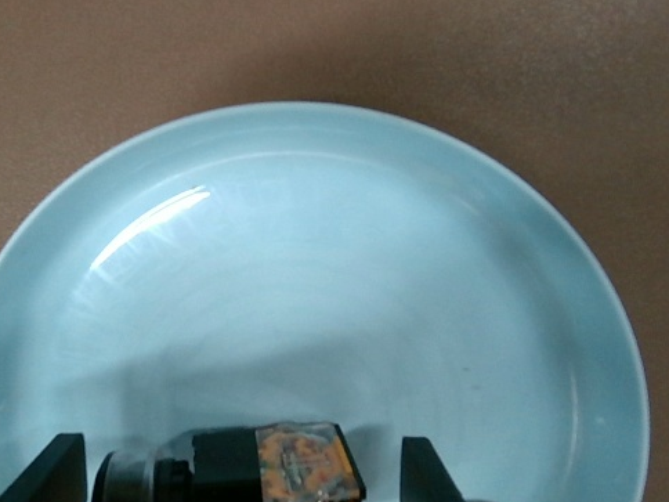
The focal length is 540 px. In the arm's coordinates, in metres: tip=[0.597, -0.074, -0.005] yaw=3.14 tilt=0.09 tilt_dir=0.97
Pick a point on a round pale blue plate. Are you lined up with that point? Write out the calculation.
Round pale blue plate: pixel (255, 264)
Going straight down, the gripper lands at: (243, 465)
Error right in the image ≈ 0.006 m
Error up in the image ≈ 0.063 m
Image right, in the arm's axes = (cos(yaw), sin(yaw)) = (cos(3.14), sin(3.14)) = (-1.000, 0.002)
Image up, in the arm's axes = (-sin(yaw), cos(yaw)) = (-0.002, -1.000)
Move = error right × image right + error up × image up = 0.006 × (-1.000, 0.002) + 0.063 × (-0.002, -1.000) = (-0.006, -0.063) m
Goal = tip + move = (0.597, -0.074) + (-0.006, -0.063) = (0.591, -0.137) m
Distance to move = √((-0.006)² + (-0.063)²) = 0.063 m
Lined up (within 0.02 m)? 0.063 ≥ 0.02, so no
